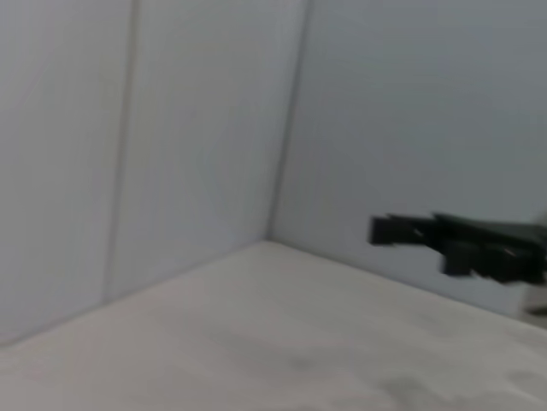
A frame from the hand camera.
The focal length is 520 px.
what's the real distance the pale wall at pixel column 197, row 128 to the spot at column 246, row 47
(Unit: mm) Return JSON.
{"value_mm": 129}
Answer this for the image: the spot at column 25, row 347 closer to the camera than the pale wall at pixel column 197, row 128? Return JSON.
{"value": true}
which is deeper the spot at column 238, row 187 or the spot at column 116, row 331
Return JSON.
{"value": "spot at column 238, row 187"}
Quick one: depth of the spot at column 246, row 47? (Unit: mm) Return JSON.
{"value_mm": 639}
